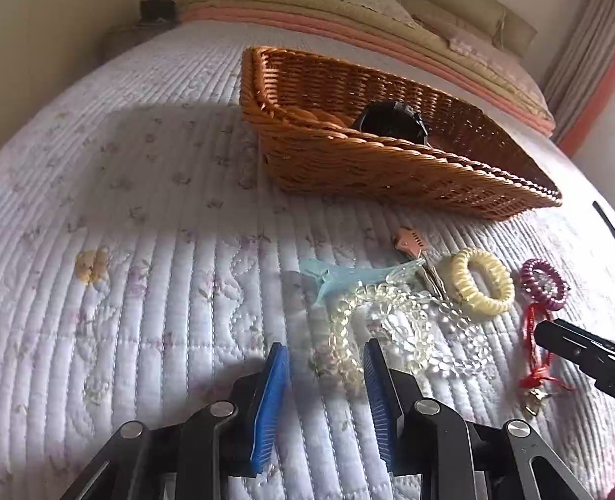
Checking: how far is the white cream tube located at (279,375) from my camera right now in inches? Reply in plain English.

No white cream tube in view, so I can't say.

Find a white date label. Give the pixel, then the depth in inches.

I don't see the white date label anywhere in the frame.

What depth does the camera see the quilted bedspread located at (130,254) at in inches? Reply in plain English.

It's roughly 5.3 in from the lens.

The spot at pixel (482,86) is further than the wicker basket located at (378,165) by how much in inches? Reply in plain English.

32.9 in.

